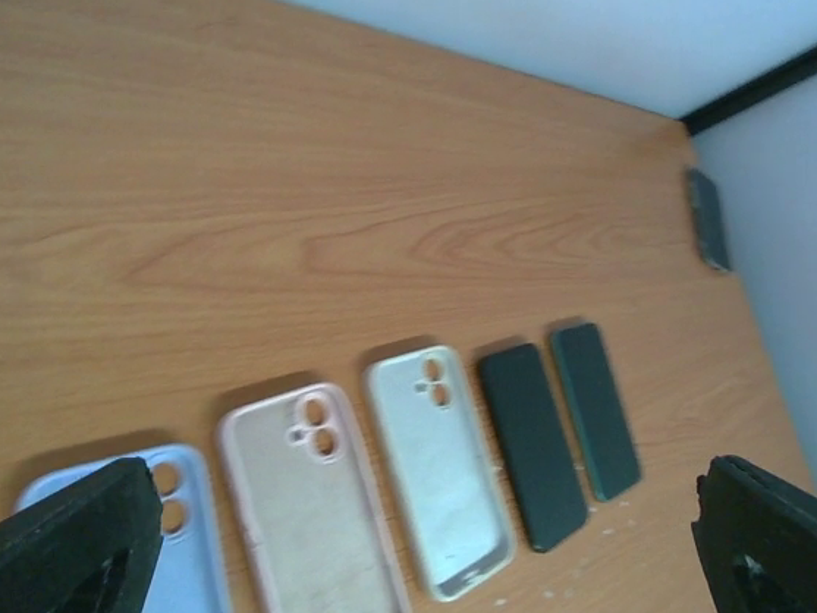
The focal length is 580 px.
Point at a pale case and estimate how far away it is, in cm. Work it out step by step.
Position in the image: (439, 472)
Opposite edges: (406, 354), (476, 584)
Apparent size = √((476 - 406)² + (584 - 354)²) = 240 px
Physical size ≈ 15.2 cm
Depth = focal length × physical size / apparent size = 580 × 15.2 / 240 = 36.7 cm
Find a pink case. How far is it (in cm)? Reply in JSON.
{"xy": [311, 494], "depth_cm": 31.7}
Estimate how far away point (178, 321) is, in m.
0.304
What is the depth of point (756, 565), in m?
0.079
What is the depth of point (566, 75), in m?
0.652
